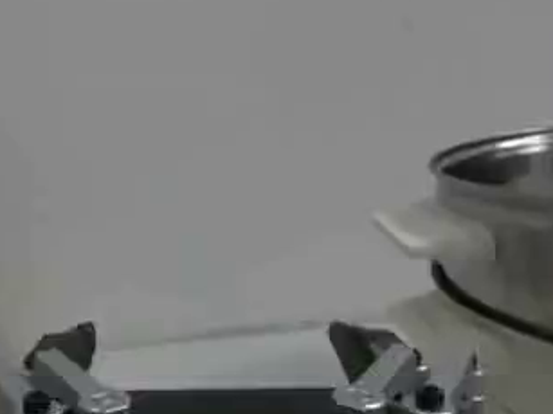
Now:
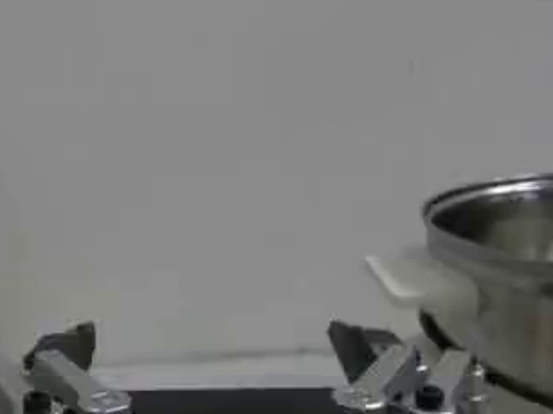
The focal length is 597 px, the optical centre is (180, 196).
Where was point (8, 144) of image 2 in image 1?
[1, 127]
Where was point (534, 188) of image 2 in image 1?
[545, 140]
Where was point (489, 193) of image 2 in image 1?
[498, 147]
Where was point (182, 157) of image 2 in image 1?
[179, 133]
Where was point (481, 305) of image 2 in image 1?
[496, 248]
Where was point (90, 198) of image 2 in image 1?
[88, 179]
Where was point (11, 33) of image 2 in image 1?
[0, 13]
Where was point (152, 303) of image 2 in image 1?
[154, 283]
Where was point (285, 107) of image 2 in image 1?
[282, 77]
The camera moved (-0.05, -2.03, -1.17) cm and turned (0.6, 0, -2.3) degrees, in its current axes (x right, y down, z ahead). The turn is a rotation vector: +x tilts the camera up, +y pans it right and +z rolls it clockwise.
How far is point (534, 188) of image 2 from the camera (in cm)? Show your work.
In image 1: (545, 140)
Lens distortion: small
Without the rotation = (545, 140) rotated by (-0.6, 0, 2.3) degrees = (547, 161)
Shift in y = 161 - 188 = -27 px
Pixels from centre = 161 - 196 = -35 px
Depth = (focal length · move down - pixels from centre · move ahead) / shift = (597 · (-2.03) - (-35) · (-1.17)) / (-27) = (-1211.91 - 40.95) / (-27) = -1252.86 / (-27) = 46.4 cm
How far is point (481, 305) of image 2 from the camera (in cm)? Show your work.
In image 1: (496, 248)
Lens distortion: small
Without the rotation = (496, 248) rotated by (-0.6, 0, 2.3) degrees = (494, 267)
Shift in y = 267 - 305 = -38 px
Pixels from centre = 267 - 196 = 71 px
Depth = (focal length · move down - pixels from centre · move ahead) / shift = (597 · (-2.03) - 71 · (-1.17)) / (-38) = (-1211.91 - (-83.07)) / (-38) = -1128.84 / (-38) = 29.7 cm
